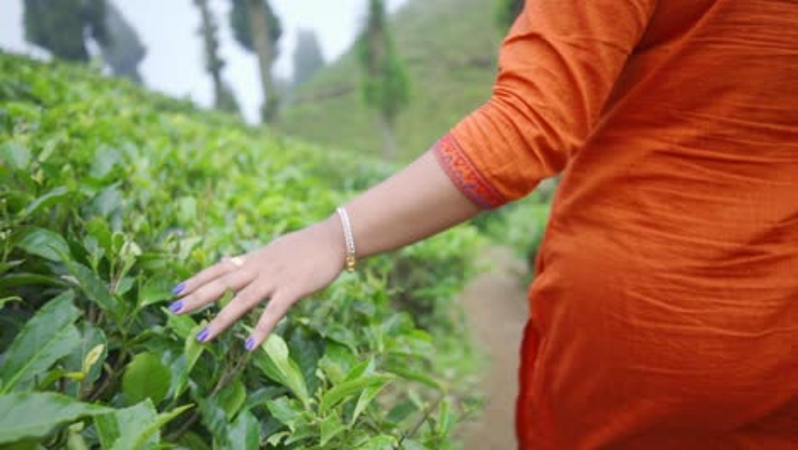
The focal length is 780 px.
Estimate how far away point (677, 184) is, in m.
0.808
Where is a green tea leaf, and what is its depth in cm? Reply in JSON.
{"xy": [352, 389], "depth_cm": 68.1}
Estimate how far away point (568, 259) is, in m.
0.865
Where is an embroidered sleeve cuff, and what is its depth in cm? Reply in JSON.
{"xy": [466, 174], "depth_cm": 72.1}
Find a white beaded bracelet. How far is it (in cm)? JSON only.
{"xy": [348, 239], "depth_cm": 75.3}
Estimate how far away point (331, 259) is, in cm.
75.5
